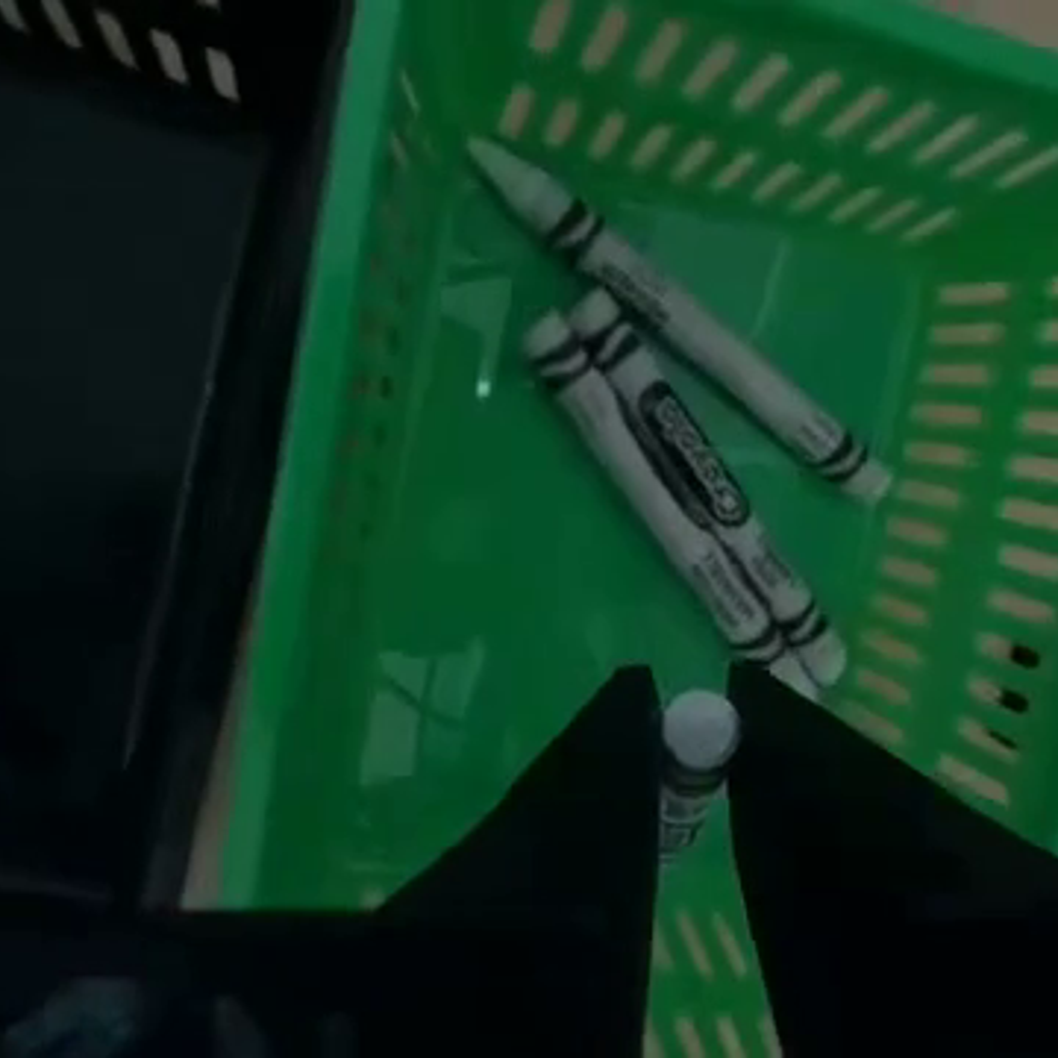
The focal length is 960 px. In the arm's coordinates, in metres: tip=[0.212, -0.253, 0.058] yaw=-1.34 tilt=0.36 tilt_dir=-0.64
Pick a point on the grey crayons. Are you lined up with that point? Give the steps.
Grey crayons: pixel (677, 468)
Going straight down, the gripper lands at: (572, 604)
Error right in the picture ~ 0.016 m
Error up in the picture ~ 0.024 m
Picture right, in the arm's axes = (cos(yaw), sin(yaw)) = (cos(-1.34), sin(-1.34)) = (0.229, -0.973)
Picture up, in the arm's axes = (-sin(yaw), cos(yaw)) = (0.973, 0.229)
Move = error right * picture right + error up * picture up = 0.016 * (0.229, -0.973) + 0.024 * (0.973, 0.229) = (0.027, -0.010) m
New position = tip + move = (0.212, -0.253) + (0.027, -0.010) = (0.239, -0.263) m
Distance to move = sqrt(0.027**2 + (-0.010)**2) = 0.029 m
Lined up (within 0.02 m)? 0.029 >= 0.02, so no
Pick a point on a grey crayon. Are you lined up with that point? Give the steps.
Grey crayon: pixel (692, 753)
Going straight down, the gripper lands at: (572, 604)
Error right in the picture ~ -0.007 m, after correcting for the viewing angle (in raw pixels, the point is right of the landing spot)
Error up in the picture ~ 0.001 m
Picture right, in the arm's axes = (cos(yaw), sin(yaw)) = (cos(-1.34), sin(-1.34)) = (0.229, -0.973)
Picture up, in the arm's axes = (-sin(yaw), cos(yaw)) = (0.973, 0.229)
Move = error right * picture right + error up * picture up = -0.007 * (0.229, -0.973) + 0.001 * (0.973, 0.229) = (-0.001, 0.007) m
New position = tip + move = (0.212, -0.253) + (-0.001, 0.007) = (0.211, -0.246) m
Distance to move = sqrt((-0.001)**2 + 0.007**2) = 0.007 m
Lined up (within 0.02 m)? 0.007 < 0.02, so yes
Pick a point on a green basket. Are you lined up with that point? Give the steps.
Green basket: pixel (1047, 383)
Going straight down, the gripper lands at: (572, 604)
Error right in the picture ~ 0.066 m
Error up in the picture ~ 0.037 m
Picture right, in the arm's axes = (cos(yaw), sin(yaw)) = (cos(-1.34), sin(-1.34)) = (0.229, -0.973)
Picture up, in the arm's axes = (-sin(yaw), cos(yaw)) = (0.973, 0.229)
Move = error right * picture right + error up * picture up = 0.066 * (0.229, -0.973) + 0.037 * (0.973, 0.229) = (0.051, -0.056) m
New position = tip + move = (0.212, -0.253) + (0.051, -0.056) = (0.263, -0.309) m
Distance to move = sqrt(0.051**2 + (-0.056)**2) = 0.076 m
Lined up (within 0.02 m)? 0.076 >= 0.02, so no
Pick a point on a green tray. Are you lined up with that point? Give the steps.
Green tray: pixel (1047, 442)
Going straight down, the gripper lands at: (572, 604)
Error right in the picture ~ 0.064 m
Error up in the picture ~ 0.028 m
Picture right, in the arm's axes = (cos(yaw), sin(yaw)) = (cos(-1.34), sin(-1.34)) = (0.229, -0.973)
Picture up, in the arm's axes = (-sin(yaw), cos(yaw)) = (0.973, 0.229)
Move = error right * picture right + error up * picture up = 0.064 * (0.229, -0.973) + 0.028 * (0.973, 0.229) = (0.042, -0.056) m
New position = tip + move = (0.212, -0.253) + (0.042, -0.056) = (0.254, -0.309) m
Distance to move = sqrt(0.042**2 + (-0.056)**2) = 0.070 m
Lined up (within 0.02 m)? 0.070 >= 0.02, so no
